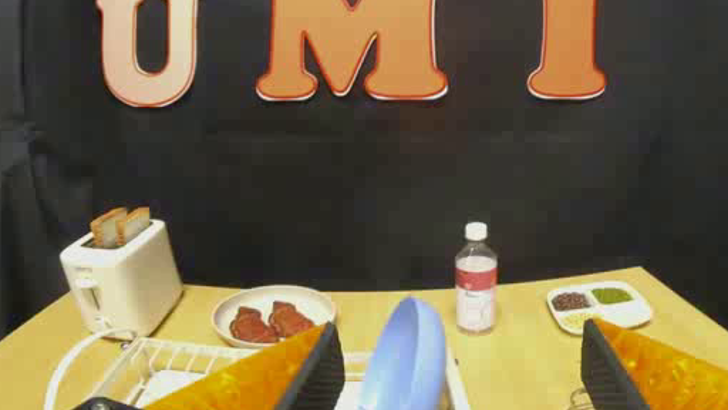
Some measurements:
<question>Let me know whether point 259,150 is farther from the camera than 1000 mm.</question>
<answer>No.</answer>
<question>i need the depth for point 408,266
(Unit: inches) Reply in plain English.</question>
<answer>From where the picture was taken, point 408,266 is about 35.4 in away.</answer>
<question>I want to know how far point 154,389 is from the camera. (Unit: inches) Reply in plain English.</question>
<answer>The estimated depth of point 154,389 from the camera is 20.3 in.</answer>
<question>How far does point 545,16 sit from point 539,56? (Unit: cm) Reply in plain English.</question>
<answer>The 3D distance between point 539,56 and point 545,16 comes to 8.7 cm.</answer>
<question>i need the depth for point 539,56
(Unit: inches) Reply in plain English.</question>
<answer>Along the camera's viewing axis, point 539,56 is 29.4 in out.</answer>
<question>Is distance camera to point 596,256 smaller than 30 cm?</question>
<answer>No.</answer>
